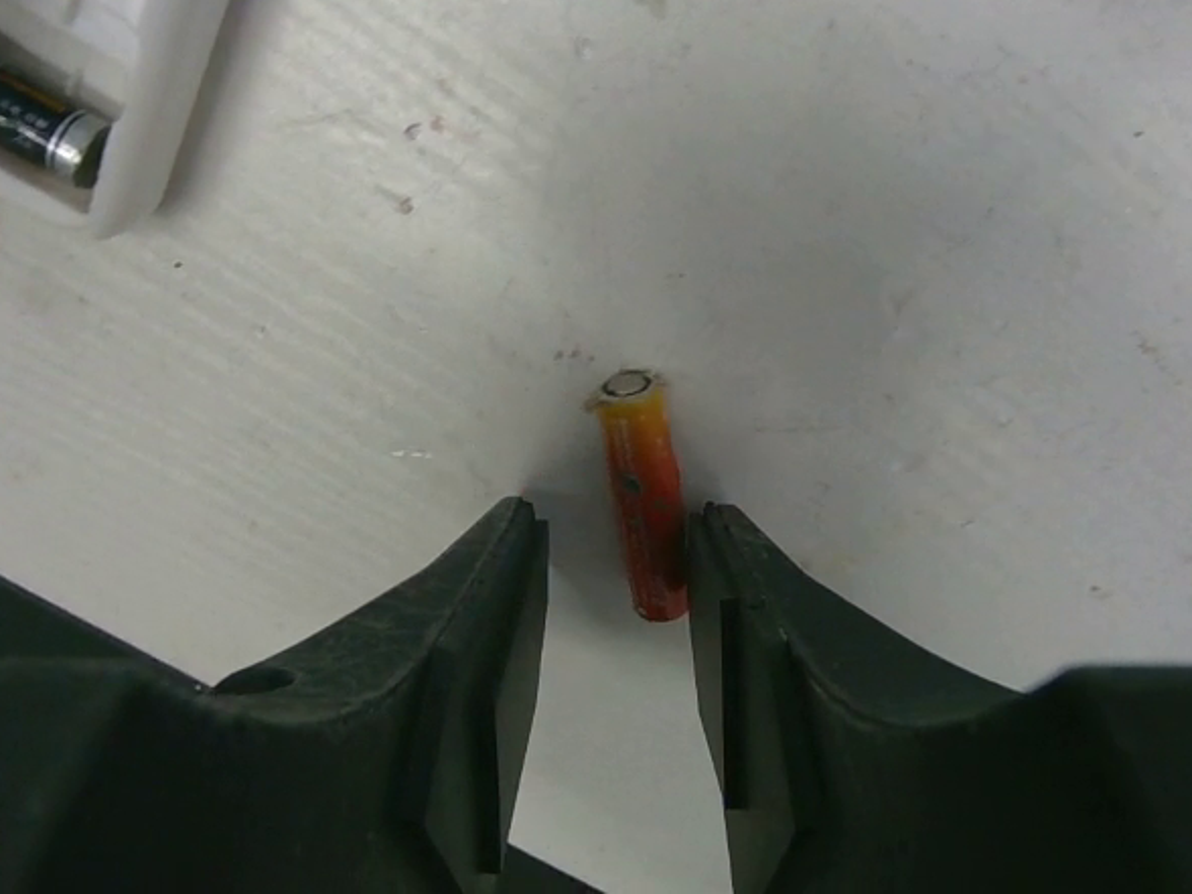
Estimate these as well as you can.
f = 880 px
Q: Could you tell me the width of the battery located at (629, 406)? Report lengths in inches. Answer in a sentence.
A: Edge to edge, the battery located at (629, 406) spans 0.4 inches.
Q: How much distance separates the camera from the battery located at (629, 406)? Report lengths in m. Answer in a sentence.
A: From the lens, the battery located at (629, 406) is about 0.137 meters away.
